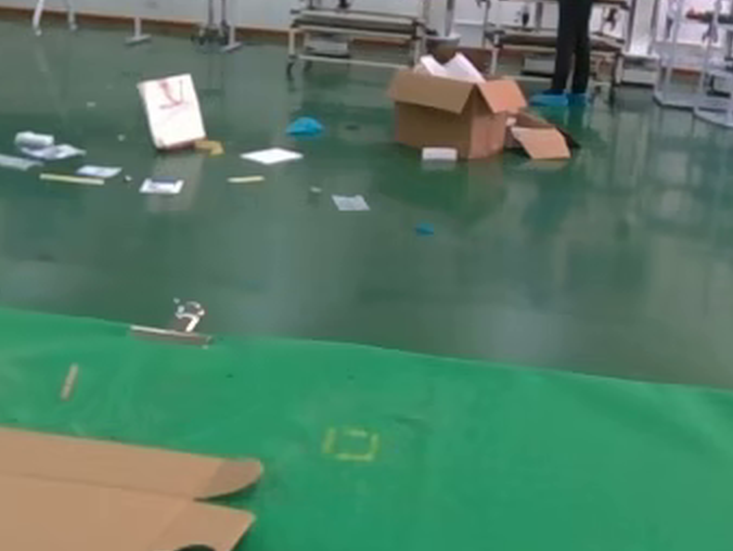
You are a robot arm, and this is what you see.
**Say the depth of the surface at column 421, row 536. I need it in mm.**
Around 552 millimeters.

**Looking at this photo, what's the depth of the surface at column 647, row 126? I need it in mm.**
Around 5064 millimeters.

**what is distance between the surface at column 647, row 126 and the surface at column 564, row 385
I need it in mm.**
Around 4693 millimeters.

